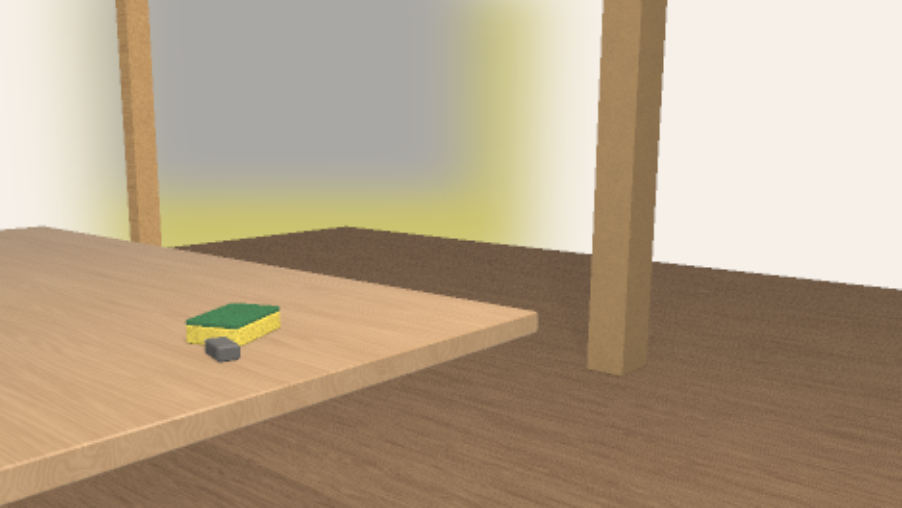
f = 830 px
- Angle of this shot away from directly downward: 81 deg
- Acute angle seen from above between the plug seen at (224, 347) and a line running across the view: 55 deg
